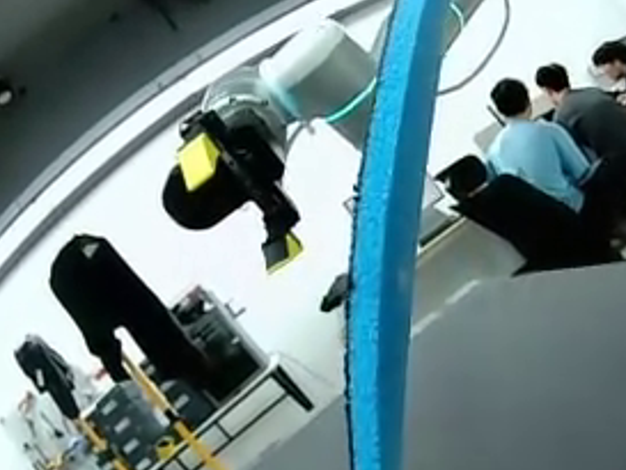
Q: Tell me how far it is between the spot at pixel (487, 381) and the spot at pixel (79, 303). Answer in feet.
A: Roughly 6.5 feet
Q: depth of the spot at pixel (230, 441)
Answer in feet.
A: Roughly 9.8 feet
Q: how far away is the spot at pixel (79, 303) from the camera in this shot
Answer in feet.
A: Roughly 6.6 feet
Q: In three-dimensional space, how far apart are the spot at pixel (230, 441) and the spot at pixel (347, 241)? Answer in feet.
A: Roughly 5.1 feet
Q: Is the spot at pixel (30, 159) nearer the camera than the spot at pixel (569, 63) is?
A: Yep
